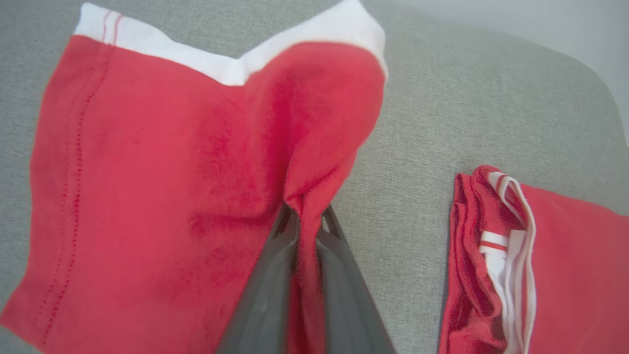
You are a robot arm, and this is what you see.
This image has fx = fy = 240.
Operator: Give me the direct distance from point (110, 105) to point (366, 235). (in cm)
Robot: Looks like 19 centimeters.
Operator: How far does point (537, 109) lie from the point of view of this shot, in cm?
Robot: I'd say 22 centimeters.
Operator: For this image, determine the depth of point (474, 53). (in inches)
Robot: Estimated at 9 inches.
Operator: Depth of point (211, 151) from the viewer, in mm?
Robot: Around 152 millimeters.
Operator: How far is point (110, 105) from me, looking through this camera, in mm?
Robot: Looks like 152 millimeters.
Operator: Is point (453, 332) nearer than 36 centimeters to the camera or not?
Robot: yes
